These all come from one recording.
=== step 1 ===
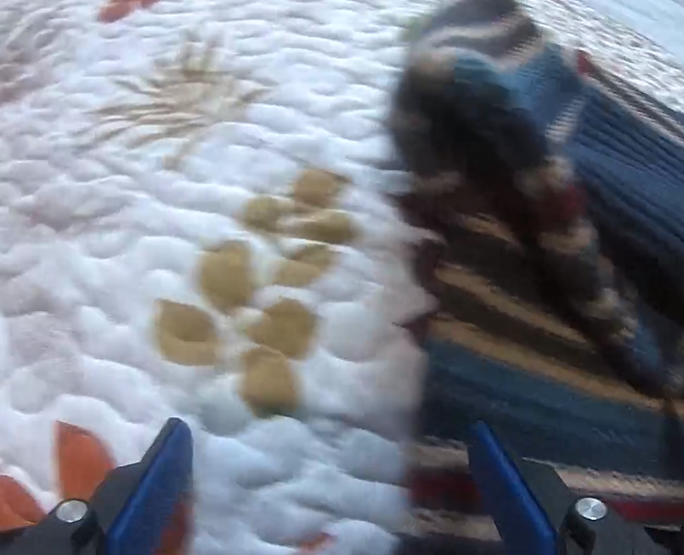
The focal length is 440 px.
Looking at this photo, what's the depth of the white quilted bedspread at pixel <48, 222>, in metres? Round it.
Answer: 0.15
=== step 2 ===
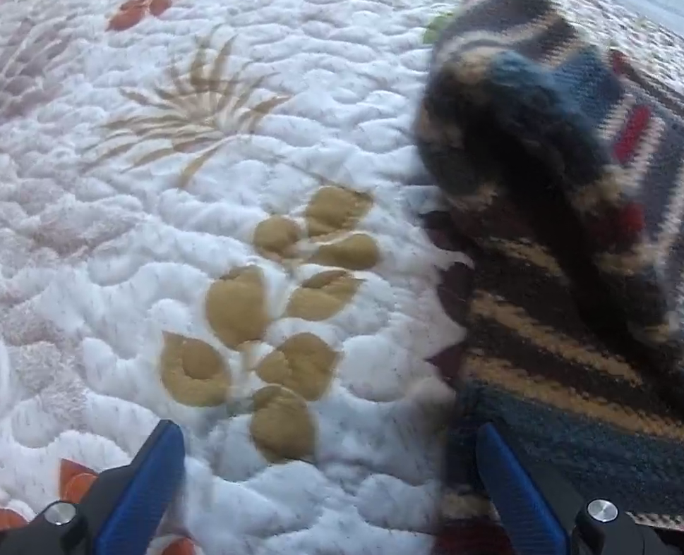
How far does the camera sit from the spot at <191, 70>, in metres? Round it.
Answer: 0.19
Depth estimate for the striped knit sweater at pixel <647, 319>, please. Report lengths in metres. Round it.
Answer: 0.12
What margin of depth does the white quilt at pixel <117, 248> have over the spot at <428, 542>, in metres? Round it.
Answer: 0.03
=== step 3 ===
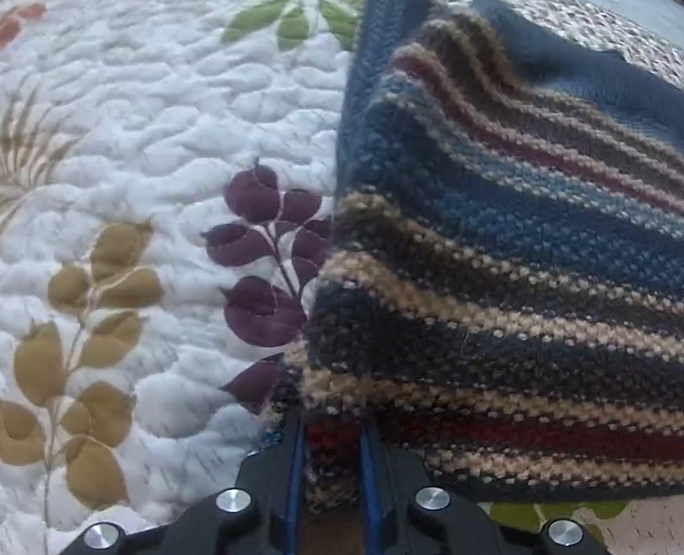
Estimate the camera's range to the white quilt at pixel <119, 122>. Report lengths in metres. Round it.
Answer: 0.16
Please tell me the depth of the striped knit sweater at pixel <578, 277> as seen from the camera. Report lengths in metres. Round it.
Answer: 0.13
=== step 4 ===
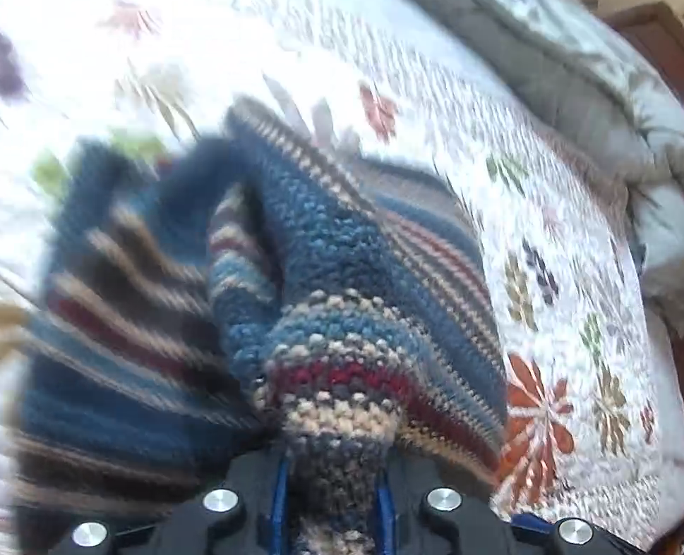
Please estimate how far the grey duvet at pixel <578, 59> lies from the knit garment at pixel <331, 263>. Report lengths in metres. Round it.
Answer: 0.88
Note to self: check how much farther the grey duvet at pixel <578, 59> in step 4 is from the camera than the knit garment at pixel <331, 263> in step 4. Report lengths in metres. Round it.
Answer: 0.59
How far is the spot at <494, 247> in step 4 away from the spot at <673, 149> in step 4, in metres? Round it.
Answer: 0.74
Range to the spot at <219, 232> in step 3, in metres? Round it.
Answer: 0.15
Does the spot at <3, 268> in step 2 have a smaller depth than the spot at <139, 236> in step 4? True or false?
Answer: true
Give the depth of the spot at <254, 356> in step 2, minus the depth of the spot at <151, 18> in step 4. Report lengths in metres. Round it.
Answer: -0.19
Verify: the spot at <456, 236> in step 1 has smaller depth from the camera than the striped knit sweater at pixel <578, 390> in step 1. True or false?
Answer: false
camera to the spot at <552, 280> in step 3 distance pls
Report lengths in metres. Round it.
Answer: 0.13
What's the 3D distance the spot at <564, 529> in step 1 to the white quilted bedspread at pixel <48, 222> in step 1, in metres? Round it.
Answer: 0.20
